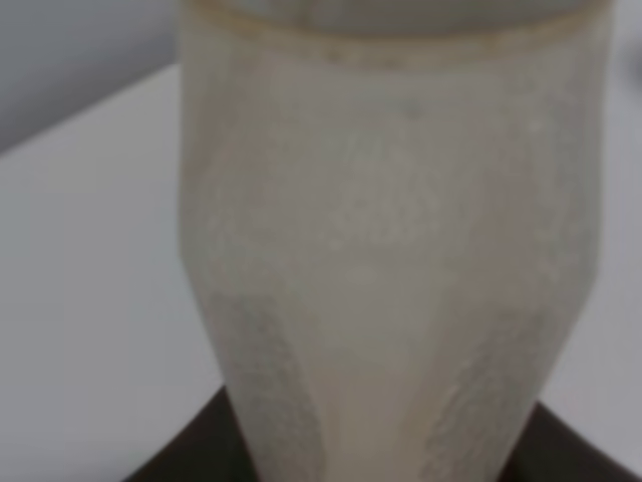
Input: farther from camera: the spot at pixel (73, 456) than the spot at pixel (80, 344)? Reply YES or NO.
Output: NO
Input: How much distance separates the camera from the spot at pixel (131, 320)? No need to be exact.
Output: approx. 19 cm
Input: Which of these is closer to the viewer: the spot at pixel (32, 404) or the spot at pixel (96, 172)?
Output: the spot at pixel (32, 404)
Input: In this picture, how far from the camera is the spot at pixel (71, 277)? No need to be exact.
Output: approx. 20 cm
